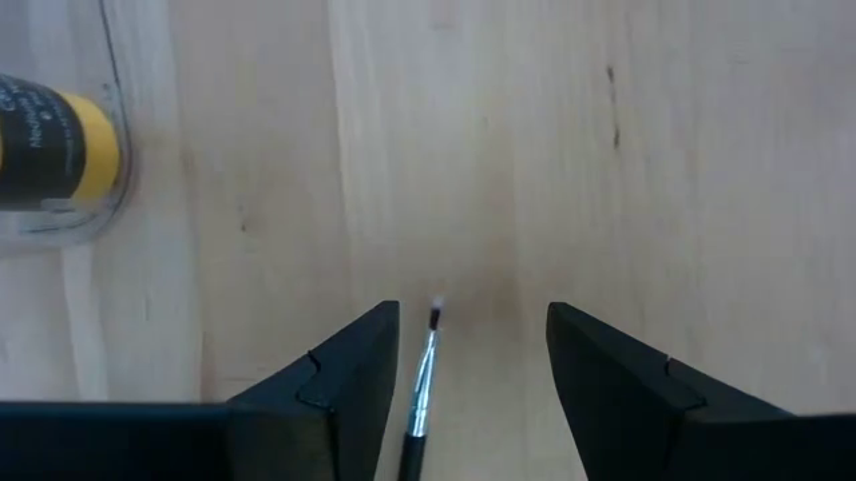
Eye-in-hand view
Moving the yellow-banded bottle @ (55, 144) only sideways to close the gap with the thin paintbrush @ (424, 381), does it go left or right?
right
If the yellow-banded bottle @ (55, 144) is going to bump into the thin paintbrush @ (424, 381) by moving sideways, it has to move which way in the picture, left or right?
right
